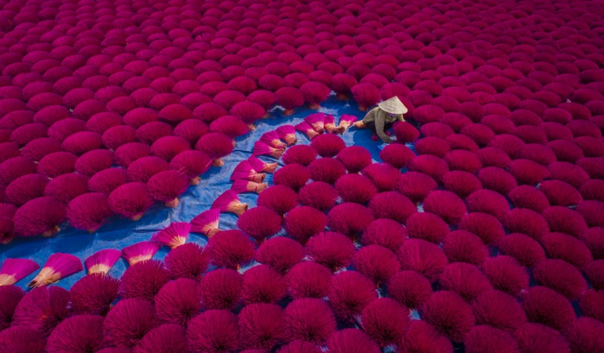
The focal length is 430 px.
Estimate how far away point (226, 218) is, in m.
3.494
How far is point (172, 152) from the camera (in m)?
3.785
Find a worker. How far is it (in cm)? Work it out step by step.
Pixel: (383, 118)
Opposite edges: (359, 128), (402, 102)
Apparent size = sqrt((402 - 359)^2 + (128 - 102)^2) = 50 px
Actual size ≈ 49.7 cm
Depth = focal length * actual size / apparent size = 430 * 49.7 / 50 = 427.4 cm
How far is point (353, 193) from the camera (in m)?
3.389
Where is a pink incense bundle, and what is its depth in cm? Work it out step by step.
Pixel: (56, 269)
Opposite edges: (27, 285), (78, 258)
Apparent size = sqrt((78 - 27)^2 + (285 - 258)^2) = 58 px
Actual size ≈ 41.0 cm
Depth = focal length * actual size / apparent size = 430 * 41.0 / 58 = 304.0 cm
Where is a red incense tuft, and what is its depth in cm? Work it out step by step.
Pixel: (42, 309)
Opposite edges: (12, 324), (68, 296)
Apparent size = sqrt((68 - 12)^2 + (324 - 296)^2) = 63 px
Actual size ≈ 38.2 cm
Depth = focal length * actual size / apparent size = 430 * 38.2 / 63 = 260.7 cm
